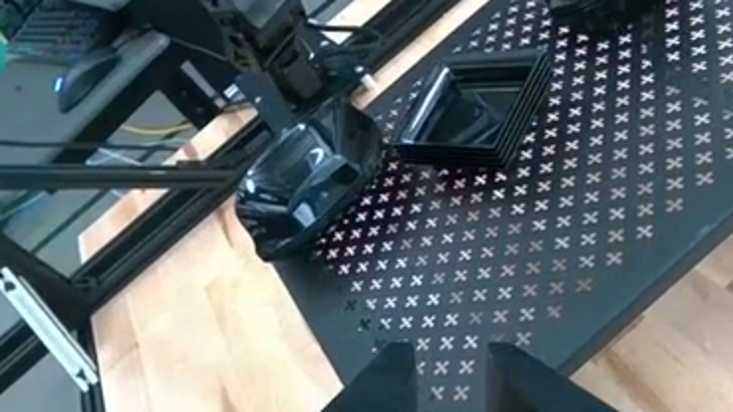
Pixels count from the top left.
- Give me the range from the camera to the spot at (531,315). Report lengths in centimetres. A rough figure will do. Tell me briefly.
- Estimated at 25 cm.
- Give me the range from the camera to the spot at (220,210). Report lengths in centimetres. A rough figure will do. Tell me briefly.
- Estimated at 74 cm.
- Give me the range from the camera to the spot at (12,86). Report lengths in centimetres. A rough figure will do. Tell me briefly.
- Estimated at 130 cm.
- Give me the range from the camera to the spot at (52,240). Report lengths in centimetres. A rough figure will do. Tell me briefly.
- Estimated at 273 cm.
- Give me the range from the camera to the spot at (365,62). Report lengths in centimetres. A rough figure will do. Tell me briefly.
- Estimated at 74 cm.
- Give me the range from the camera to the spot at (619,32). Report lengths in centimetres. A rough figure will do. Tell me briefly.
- Estimated at 33 cm.
